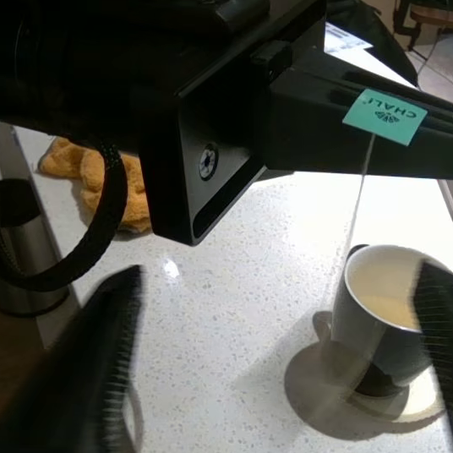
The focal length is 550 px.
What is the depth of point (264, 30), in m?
0.178
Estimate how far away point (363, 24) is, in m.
1.356
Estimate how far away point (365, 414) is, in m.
0.432
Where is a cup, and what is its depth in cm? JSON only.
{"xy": [376, 336], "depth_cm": 37.8}
